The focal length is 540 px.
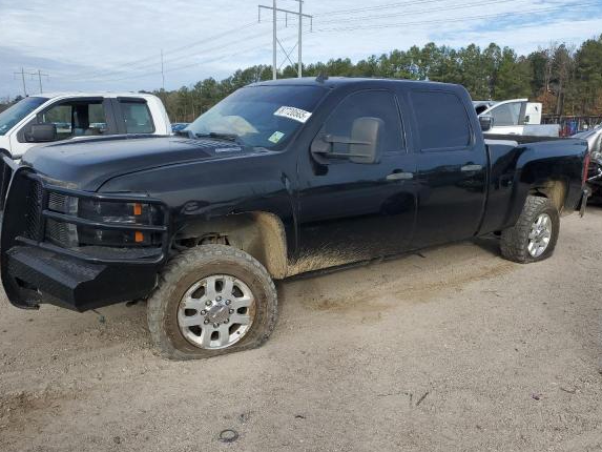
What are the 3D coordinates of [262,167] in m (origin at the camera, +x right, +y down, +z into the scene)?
(-0.26, -0.40, 3.68)

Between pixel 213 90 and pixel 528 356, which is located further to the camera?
pixel 213 90

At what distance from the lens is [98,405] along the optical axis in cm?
313

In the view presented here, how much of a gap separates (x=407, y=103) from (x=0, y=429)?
3.76m

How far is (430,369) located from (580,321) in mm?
1725

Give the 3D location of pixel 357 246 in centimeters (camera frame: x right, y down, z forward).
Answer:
(45, 16, 435)

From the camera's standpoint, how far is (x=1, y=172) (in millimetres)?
4303

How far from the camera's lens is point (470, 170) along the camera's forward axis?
16.5ft

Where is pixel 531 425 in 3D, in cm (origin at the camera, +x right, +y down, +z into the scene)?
(126, 109, 298)

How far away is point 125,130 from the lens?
744cm

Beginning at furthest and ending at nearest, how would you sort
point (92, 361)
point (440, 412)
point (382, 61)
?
1. point (382, 61)
2. point (92, 361)
3. point (440, 412)

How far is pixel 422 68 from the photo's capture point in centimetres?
5514

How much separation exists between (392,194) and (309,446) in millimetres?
2248

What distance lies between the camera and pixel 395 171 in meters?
4.42

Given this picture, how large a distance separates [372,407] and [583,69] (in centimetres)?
6844

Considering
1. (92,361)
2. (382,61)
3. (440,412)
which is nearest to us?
(440,412)

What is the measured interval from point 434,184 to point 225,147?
6.23 ft

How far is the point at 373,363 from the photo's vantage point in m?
3.70

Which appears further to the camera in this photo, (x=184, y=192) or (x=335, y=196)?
(x=335, y=196)

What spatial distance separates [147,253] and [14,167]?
150 cm

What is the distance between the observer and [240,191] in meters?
3.55

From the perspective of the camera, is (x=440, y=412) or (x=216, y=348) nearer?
(x=440, y=412)

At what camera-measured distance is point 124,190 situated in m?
3.17
